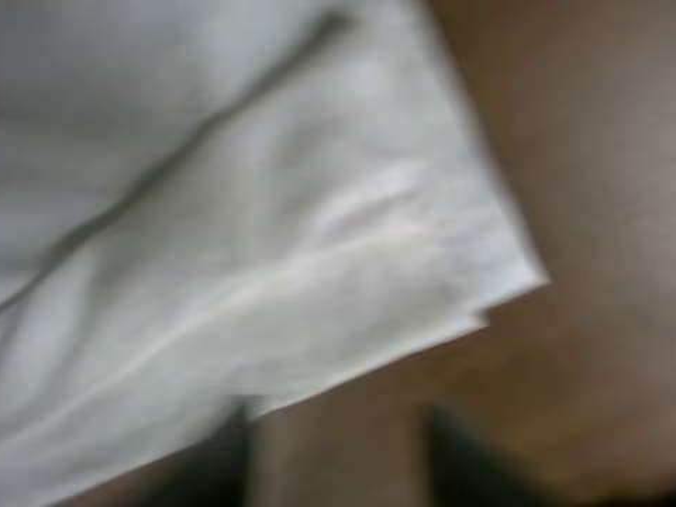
Question: ok so the point at x=62, y=62 and the point at x=104, y=468, which one is further away from the camera in this shot
Answer: the point at x=104, y=468

Question: How much distance separates the camera from the point at x=476, y=88?
Answer: 15.5 cm

Question: Let me know the depth of the point at x=202, y=130.
Answer: 17.1 cm

Question: What's the range from the camera to the point at x=34, y=226?
Answer: 19.7 cm

Question: Where along the depth axis is the point at x=137, y=169, counting from the camera?
Answer: 18.0 cm

Question: the depth at the point at x=38, y=145?
Answer: 18.0 cm

Question: How far apart are the point at x=104, y=468 and the point at x=202, y=130 in real space, point to point?
Answer: 21.8 cm

